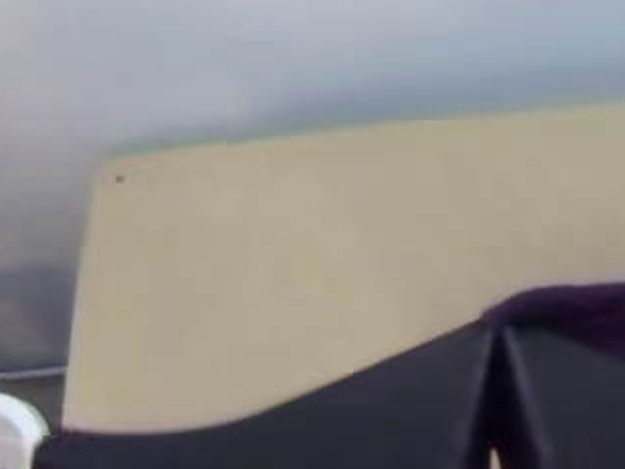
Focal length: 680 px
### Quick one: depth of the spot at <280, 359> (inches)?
18.1

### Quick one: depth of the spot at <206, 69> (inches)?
22.0

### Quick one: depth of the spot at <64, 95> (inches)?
22.3

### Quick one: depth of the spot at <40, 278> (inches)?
30.0

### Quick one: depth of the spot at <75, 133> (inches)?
23.6

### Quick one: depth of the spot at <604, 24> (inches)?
21.3

